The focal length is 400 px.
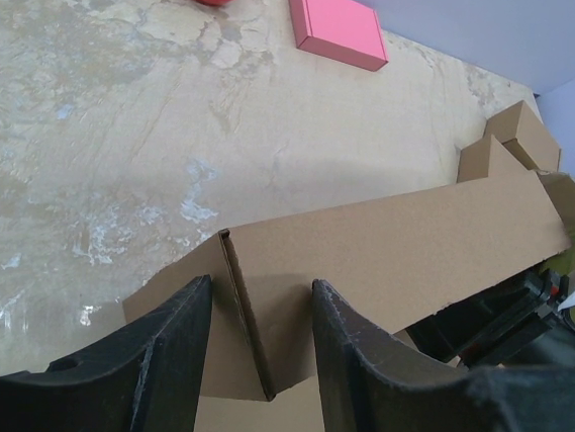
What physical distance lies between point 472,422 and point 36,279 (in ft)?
0.943

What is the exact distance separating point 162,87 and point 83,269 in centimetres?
17.2

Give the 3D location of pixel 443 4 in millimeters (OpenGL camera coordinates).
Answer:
(214, 291, -544)

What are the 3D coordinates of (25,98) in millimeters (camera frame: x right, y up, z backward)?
(-192, 86, -283)

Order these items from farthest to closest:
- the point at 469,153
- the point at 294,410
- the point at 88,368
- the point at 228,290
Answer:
the point at 469,153
the point at 294,410
the point at 228,290
the point at 88,368

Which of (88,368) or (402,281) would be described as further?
(402,281)

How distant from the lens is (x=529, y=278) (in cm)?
26.5

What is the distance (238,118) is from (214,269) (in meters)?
0.262

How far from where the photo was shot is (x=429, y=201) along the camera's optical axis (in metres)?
0.206

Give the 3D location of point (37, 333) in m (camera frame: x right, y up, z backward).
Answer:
(-0.160, -0.075, -0.247)

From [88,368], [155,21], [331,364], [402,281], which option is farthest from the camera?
[155,21]

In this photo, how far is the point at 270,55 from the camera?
43.2 centimetres

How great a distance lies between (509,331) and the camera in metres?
0.274

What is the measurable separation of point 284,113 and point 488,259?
0.879ft

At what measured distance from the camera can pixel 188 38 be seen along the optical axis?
0.378 m

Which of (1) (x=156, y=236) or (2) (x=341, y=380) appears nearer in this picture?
(2) (x=341, y=380)

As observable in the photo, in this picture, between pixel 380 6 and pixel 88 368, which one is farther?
pixel 380 6

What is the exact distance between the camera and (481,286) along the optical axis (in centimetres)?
20.2

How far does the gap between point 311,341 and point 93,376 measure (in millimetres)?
95

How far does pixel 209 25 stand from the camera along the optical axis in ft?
1.304

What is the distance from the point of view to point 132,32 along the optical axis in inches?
13.67

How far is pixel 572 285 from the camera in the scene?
26.2 centimetres

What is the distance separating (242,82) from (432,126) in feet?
0.999
